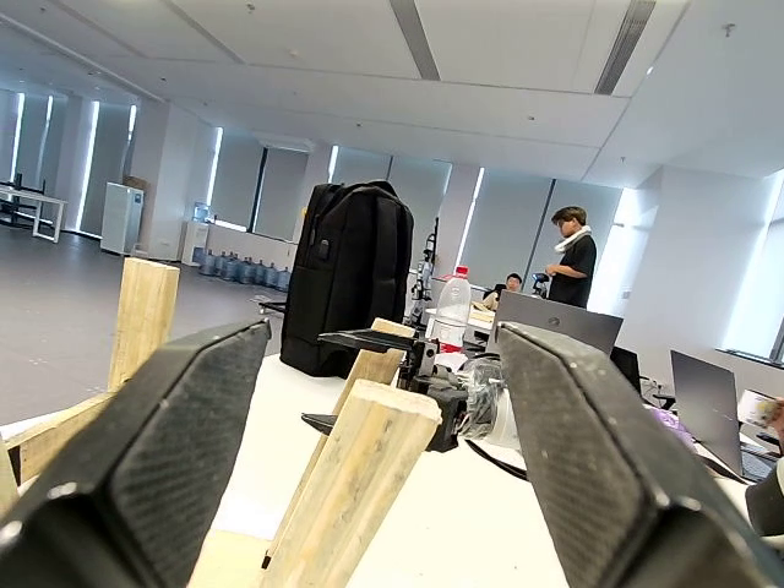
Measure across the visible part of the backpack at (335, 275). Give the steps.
Real size ≈ 25.0 cm
Opposite edges: (293, 269), (405, 287)
Size in the image = √((405 − 293)² + (287 − 269)²) = 113 px
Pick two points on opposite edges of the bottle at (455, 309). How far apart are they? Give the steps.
Real size ≈ 8.2 cm
Opposite edges: (437, 306), (469, 312)
Size in the image = √((469 − 437)² + (312 − 306)²) = 33 px
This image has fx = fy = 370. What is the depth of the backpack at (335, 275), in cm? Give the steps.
Depth = focal length × real size ÷ size in the image = 370 × 25.0 ÷ 113 = 81.9 cm
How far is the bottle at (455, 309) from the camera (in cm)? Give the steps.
Depth = focal length × real size ÷ size in the image = 370 × 8.2 ÷ 33 = 91.9 cm
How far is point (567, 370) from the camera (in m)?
0.068
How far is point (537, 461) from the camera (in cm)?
7.8
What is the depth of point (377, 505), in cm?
15.1
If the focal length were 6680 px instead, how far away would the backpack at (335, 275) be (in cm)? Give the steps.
Depth = focal length × real size ÷ size in the image = 6680 × 25.0 ÷ 113 = 1477.9 cm
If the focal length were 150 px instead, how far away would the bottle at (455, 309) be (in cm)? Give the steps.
Depth = focal length × real size ÷ size in the image = 150 × 8.2 ÷ 33 = 37.3 cm
